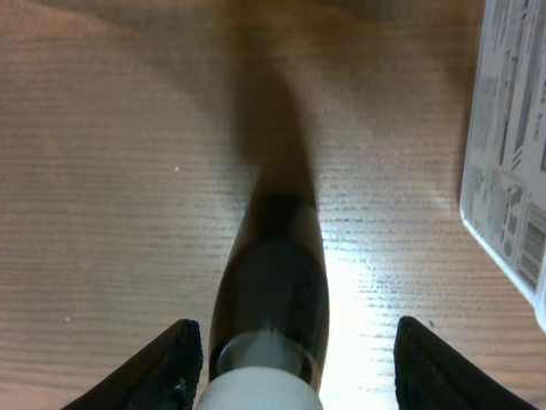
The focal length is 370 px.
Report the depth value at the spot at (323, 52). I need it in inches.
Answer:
5.5 in, roughly.
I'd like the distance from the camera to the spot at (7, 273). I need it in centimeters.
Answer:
Roughly 18.4 cm.
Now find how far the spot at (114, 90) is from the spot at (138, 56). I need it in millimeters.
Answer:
approx 17 mm
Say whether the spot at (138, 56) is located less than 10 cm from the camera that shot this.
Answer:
Nope
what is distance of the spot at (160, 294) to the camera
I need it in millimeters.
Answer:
Approximately 182 mm.
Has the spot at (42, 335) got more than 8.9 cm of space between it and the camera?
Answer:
Yep
